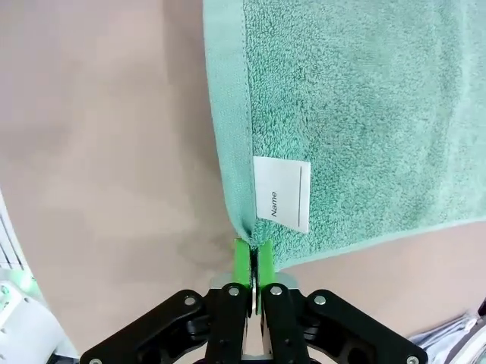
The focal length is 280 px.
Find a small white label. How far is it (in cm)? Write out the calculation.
Location: (282, 194)
Opposite edges: (256, 193), (309, 195)
Size in the image = √((309 - 256)² + (195 - 193)²) = 53 px
Real size ≈ 2.7 cm
Depth = focal length × real size / size in the image = 280 × 2.7 / 53 = 14.3 cm
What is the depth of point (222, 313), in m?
0.09
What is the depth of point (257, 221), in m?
0.14
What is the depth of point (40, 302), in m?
0.34
